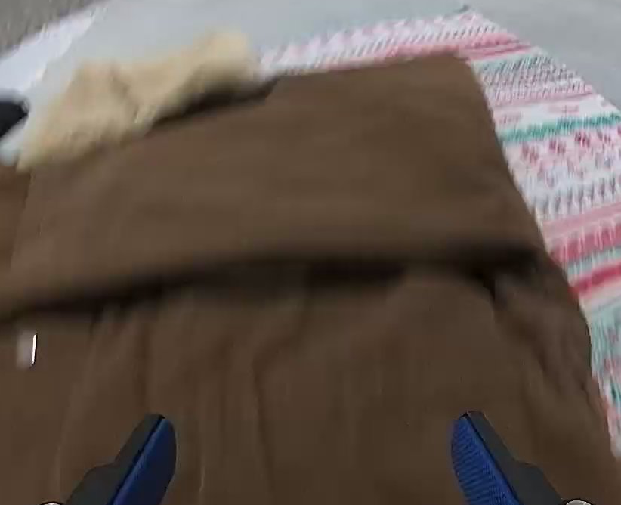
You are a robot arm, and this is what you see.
The surface at x=58, y=455 has a depth from the camera of 7 inches.
The z-distance from the camera to the surface at x=505, y=353 is 7 inches.
The vector from the surface at x=261, y=330 to the surface at x=421, y=203 has a length of 4 inches.
The direct distance between the surface at x=424, y=390 and the surface at x=58, y=455 works out to 7 inches.
Behind the surface at x=421, y=203, at a greater camera distance, sits the surface at x=389, y=113, by 3 inches.
distance from the surface at x=389, y=113 to the surface at x=519, y=405 is roughly 8 inches
The camera is separated from the surface at x=519, y=405 by 6 inches.
